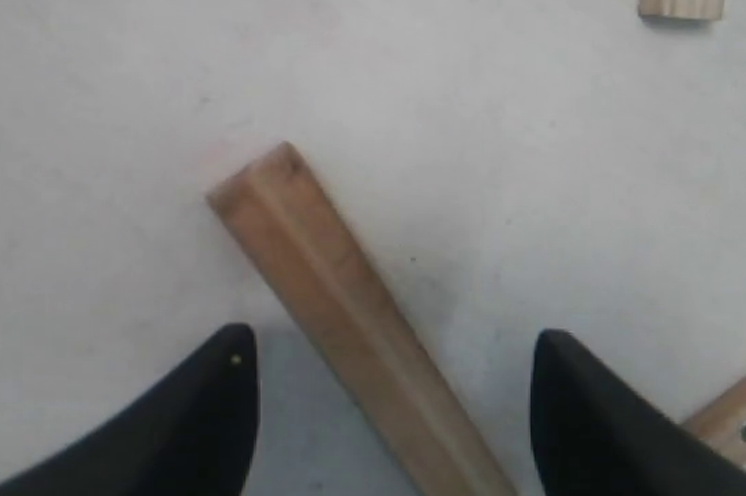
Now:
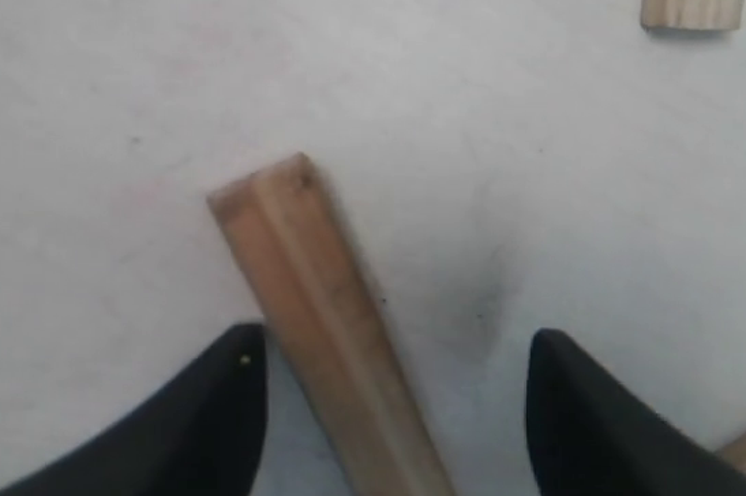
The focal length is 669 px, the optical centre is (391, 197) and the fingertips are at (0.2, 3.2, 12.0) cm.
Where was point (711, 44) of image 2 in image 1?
[698, 33]
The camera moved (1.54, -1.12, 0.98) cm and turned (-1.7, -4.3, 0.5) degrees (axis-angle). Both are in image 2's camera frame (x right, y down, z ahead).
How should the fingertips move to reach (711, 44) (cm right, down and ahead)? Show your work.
Match in image 1: (698, 33)
Lens distortion: small
Corrected for the turn = (698, 33) rotated by (1.7, 4.3, -0.5) degrees = (762, 2)
Shift in x = 762 − 711 = 51 px
Pixels from centre = 762 − 391 = 371 px
Depth = (focal length × move right − pixels from centre × move ahead) ÷ shift = (669 × 1.54 − 371 × 0.98) ÷ 51 = (1030.26 − 363.58) ÷ 51 = 666.68 ÷ 51 = 13.1 cm
Right of the camera = (x − centre x) × depth ÷ focal length = (711 − 391) × 13.1 ÷ 669 = 6.3 cm
Down from the camera = (y − centre y) × depth ÷ focal length = (44 − 197) × 13.1 ÷ 669 = -3.0 cm
From the fingertips = (right, down, depth) − fingertips = (6.3, -3.0, 13.1) − (0.2, 3.2, 12.0) = (6.1, -6.2, 1.1) cm
Between the fingers? no
